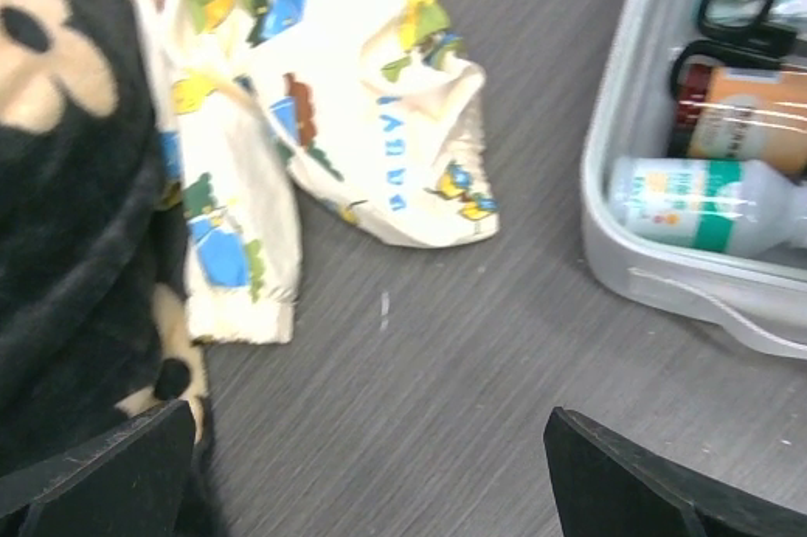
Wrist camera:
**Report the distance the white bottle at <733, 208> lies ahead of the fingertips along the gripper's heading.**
The white bottle at <733, 208> is 0.132m ahead.

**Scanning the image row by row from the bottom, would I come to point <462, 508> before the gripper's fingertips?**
Yes.

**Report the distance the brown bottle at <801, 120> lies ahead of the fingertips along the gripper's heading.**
The brown bottle at <801, 120> is 0.160m ahead.

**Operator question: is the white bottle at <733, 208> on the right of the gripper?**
yes

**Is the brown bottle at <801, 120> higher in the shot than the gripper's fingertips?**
Yes.

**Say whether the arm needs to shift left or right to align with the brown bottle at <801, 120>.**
Going by the photo, right.

